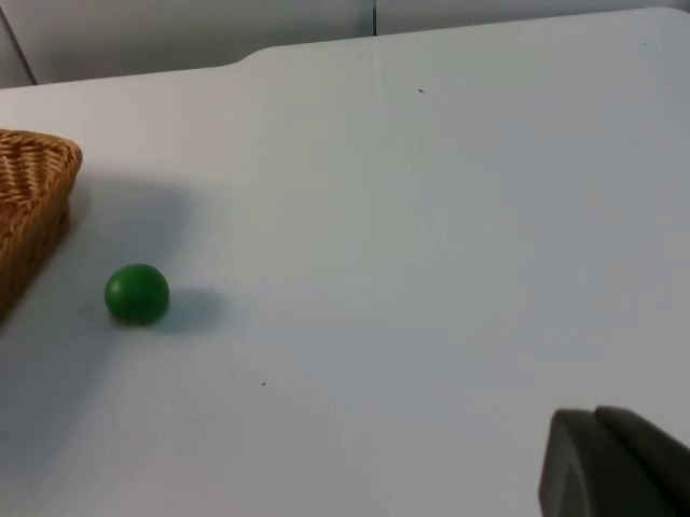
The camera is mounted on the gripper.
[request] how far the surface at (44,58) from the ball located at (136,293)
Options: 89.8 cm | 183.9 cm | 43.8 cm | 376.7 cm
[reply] 43.8 cm
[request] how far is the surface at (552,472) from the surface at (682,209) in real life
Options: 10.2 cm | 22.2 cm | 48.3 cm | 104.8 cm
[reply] 48.3 cm
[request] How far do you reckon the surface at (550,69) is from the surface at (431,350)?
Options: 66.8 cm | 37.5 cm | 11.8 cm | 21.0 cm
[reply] 37.5 cm
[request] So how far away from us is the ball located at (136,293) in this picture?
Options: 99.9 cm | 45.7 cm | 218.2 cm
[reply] 45.7 cm
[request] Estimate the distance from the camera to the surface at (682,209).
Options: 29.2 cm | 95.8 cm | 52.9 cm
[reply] 52.9 cm
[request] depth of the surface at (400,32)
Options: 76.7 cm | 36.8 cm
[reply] 76.7 cm
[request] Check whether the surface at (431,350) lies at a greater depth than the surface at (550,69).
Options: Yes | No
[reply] No
